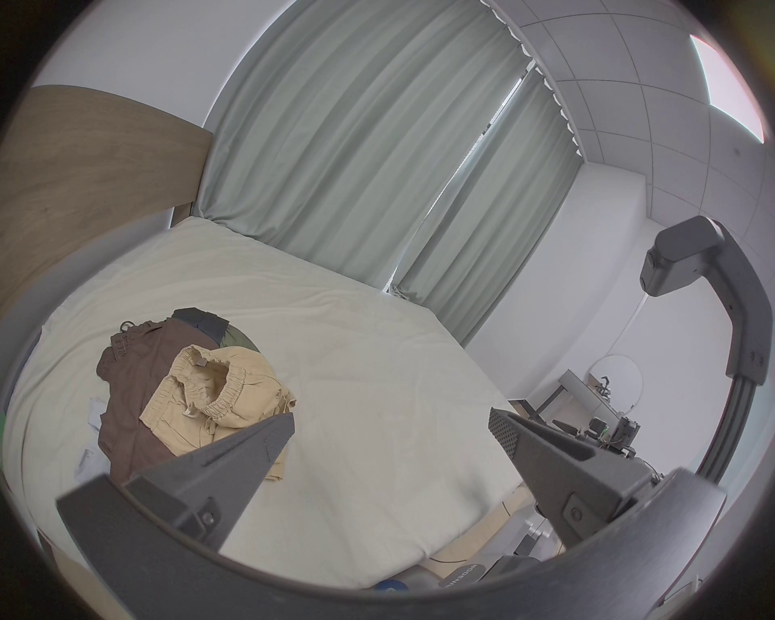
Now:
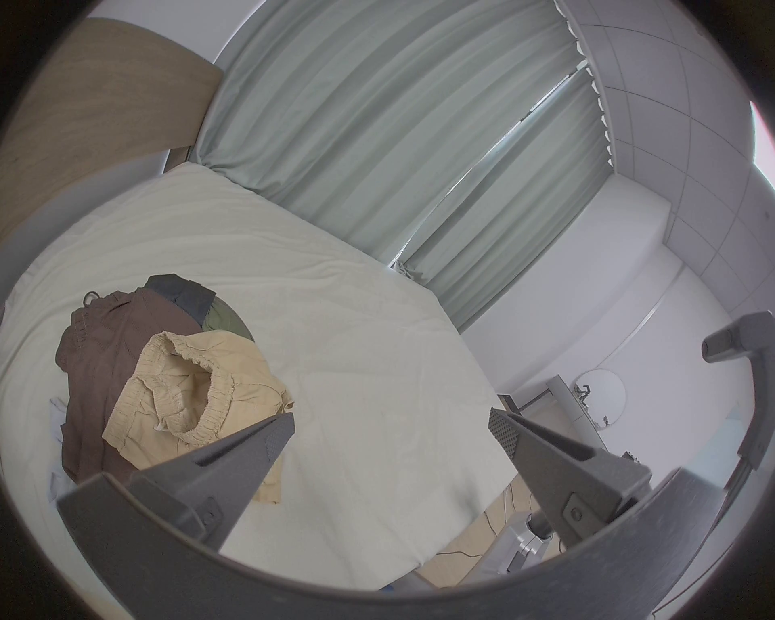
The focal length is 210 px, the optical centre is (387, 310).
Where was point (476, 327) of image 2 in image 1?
[479, 337]
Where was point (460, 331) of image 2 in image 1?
[464, 342]
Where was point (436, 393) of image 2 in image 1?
[434, 397]
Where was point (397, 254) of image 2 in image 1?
[390, 278]
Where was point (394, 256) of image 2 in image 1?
[387, 281]
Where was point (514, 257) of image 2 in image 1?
[503, 263]
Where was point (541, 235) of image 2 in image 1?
[526, 237]
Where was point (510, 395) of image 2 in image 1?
[525, 399]
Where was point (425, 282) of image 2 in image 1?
[421, 301]
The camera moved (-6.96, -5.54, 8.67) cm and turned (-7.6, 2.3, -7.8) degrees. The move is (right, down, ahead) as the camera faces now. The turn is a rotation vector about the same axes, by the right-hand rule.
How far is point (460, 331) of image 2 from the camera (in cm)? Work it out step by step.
In image 1: (464, 342)
Lens distortion: small
With the camera's turn undone = (464, 342) rotated by (7.6, -2.3, 7.8) degrees = (451, 323)
Disparity in x = 451 − 460 = -9 px, too small to triangulate
Depth by eye ≈ 238.8 cm
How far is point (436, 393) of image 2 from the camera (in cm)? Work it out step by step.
In image 1: (434, 397)
Lens distortion: small
With the camera's turn undone = (434, 397) rotated by (7.6, -2.3, 7.8) degrees = (414, 370)
Disparity in y = 370 − 393 = -23 px
Pixels from centre = 370 − 310 = 60 px
Depth = (focal length × move down − pixels from centre × move ahead) / disparity = (210 × (-5.54) − 60 × 8.67) / (-23) = (-1163.4 − 520.2) / (-23) = -1683.6 / (-23) = 73.2 cm
